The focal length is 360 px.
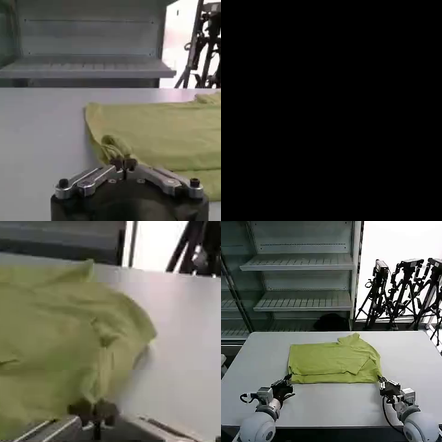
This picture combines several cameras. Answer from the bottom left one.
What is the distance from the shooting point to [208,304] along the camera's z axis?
474 mm

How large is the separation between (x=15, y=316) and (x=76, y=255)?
3.297 feet

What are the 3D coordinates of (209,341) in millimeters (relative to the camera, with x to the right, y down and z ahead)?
(102, 11, 386)

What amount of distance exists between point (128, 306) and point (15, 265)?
8.06 inches

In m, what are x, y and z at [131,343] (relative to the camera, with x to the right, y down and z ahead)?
(0.020, 0.011, 0.355)

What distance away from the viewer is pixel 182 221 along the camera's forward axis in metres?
1.337

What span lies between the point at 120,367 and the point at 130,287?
0.679 feet

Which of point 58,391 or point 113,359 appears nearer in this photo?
point 58,391

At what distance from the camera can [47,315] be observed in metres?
0.401

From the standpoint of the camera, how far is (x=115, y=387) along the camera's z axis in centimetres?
29.7

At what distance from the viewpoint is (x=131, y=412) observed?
10.85 inches

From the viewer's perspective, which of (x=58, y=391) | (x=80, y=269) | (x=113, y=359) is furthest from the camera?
(x=80, y=269)

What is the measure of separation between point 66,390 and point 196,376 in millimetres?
117

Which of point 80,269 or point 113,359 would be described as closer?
point 113,359

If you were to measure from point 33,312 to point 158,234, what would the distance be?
105.3 cm

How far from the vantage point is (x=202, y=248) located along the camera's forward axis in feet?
3.347

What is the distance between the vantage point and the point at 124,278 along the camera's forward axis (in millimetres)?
531

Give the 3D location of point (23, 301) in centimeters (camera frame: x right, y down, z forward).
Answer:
(-10.5, -3.6, 42.8)

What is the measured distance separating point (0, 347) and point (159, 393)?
15.0 centimetres

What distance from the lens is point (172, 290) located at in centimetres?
50.7

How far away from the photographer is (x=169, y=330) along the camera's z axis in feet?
1.308

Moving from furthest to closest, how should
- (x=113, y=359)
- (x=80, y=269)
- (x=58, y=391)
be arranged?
1. (x=80, y=269)
2. (x=113, y=359)
3. (x=58, y=391)
